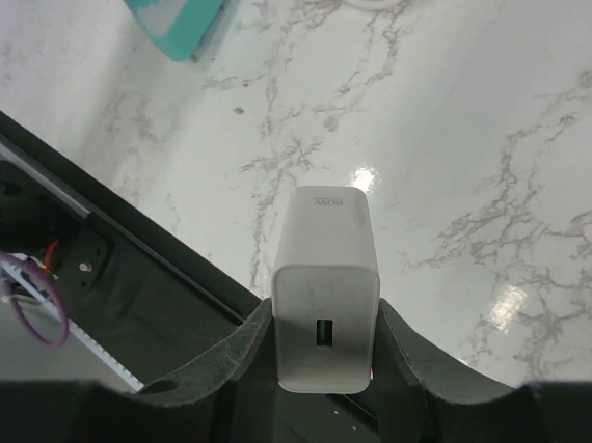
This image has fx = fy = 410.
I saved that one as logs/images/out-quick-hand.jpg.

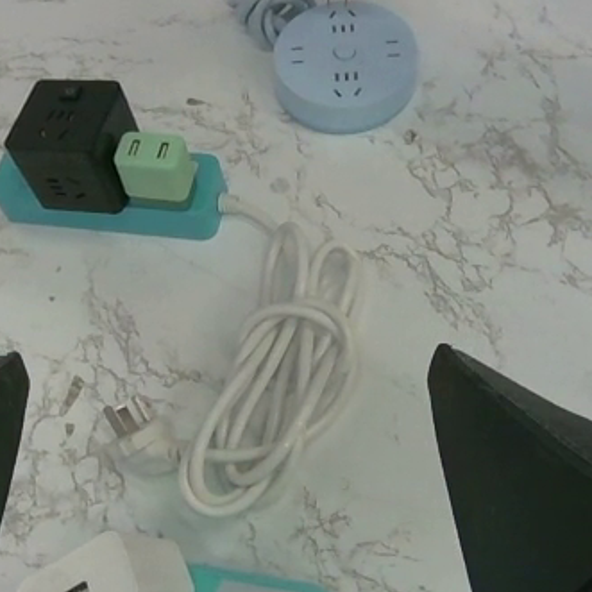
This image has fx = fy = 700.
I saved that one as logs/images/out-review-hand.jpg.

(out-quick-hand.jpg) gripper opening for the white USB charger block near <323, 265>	3 centimetres
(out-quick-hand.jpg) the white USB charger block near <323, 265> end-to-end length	7 centimetres
